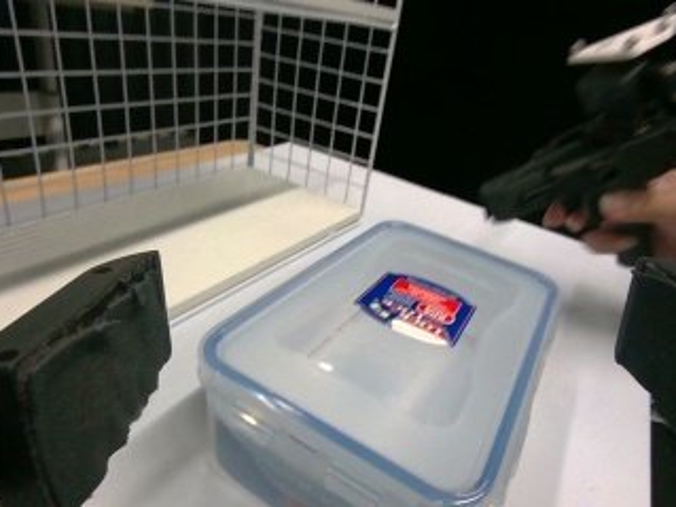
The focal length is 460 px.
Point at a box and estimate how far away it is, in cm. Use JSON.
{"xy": [382, 353], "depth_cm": 19.7}
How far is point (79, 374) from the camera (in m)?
0.063
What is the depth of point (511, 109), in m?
0.744
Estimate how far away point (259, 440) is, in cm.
17.8
